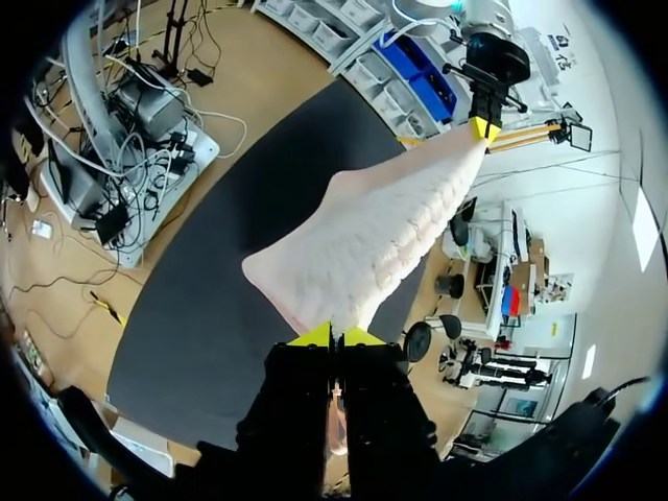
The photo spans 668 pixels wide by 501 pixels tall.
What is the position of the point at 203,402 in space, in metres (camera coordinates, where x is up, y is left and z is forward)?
(-0.341, 0.297, 0.321)

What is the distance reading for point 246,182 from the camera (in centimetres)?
43.2

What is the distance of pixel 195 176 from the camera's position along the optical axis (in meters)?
0.877

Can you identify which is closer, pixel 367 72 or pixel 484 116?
pixel 484 116

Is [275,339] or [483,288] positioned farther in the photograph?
[483,288]

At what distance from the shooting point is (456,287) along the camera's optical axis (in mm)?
2052

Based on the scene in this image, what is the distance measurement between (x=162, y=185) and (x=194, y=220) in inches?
28.86

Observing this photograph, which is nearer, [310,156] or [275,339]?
[275,339]

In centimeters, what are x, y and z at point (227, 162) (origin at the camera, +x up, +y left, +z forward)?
(48.1, 63.5, 107.0)

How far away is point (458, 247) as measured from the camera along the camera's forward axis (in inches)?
84.41

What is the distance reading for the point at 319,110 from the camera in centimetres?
55.4

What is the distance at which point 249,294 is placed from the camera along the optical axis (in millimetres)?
422

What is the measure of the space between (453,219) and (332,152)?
144.2 cm

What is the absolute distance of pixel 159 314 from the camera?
11.95 inches

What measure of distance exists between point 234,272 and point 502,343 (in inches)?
227.28

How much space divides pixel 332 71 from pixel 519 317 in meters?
4.602

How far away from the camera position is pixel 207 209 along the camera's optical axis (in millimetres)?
381
